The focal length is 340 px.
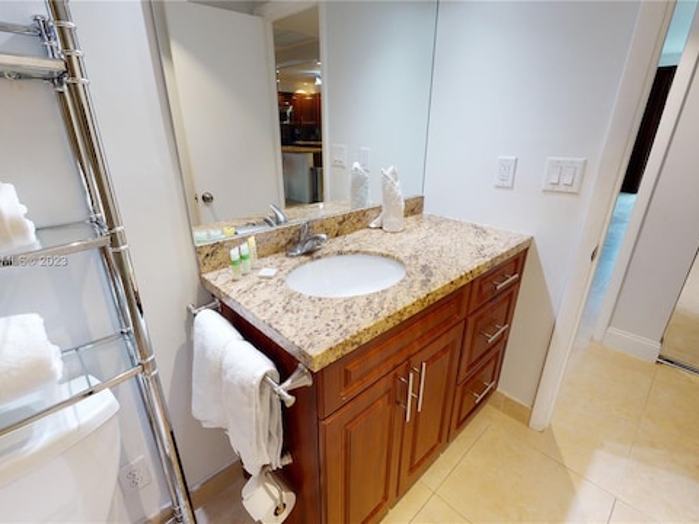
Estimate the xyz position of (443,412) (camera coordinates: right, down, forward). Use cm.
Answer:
(34, 55, 126)

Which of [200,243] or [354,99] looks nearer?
[200,243]

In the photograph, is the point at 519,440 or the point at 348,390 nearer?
the point at 348,390

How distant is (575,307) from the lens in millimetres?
1364

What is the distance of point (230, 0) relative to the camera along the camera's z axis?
969mm

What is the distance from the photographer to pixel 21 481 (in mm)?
650

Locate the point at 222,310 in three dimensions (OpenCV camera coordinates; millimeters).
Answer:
(-386, 147, 1027)

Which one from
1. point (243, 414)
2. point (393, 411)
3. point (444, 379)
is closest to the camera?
point (243, 414)

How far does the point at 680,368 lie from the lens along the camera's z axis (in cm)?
198

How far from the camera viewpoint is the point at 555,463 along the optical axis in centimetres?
145

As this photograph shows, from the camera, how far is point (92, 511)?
782mm

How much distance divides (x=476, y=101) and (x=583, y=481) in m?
1.59

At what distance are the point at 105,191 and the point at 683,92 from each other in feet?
7.70

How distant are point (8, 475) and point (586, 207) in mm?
1705

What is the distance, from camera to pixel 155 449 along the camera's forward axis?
1.08 m

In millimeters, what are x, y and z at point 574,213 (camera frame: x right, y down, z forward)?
(835, -181, 1281)

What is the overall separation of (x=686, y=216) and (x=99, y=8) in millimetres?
2485

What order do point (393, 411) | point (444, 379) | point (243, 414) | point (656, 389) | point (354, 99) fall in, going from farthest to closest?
point (656, 389), point (354, 99), point (444, 379), point (393, 411), point (243, 414)

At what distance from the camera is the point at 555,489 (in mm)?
1346

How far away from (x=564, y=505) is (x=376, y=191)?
4.71 feet

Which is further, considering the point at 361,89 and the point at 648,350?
the point at 648,350

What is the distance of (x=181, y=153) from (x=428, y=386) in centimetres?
101

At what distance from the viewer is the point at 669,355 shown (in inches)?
81.6
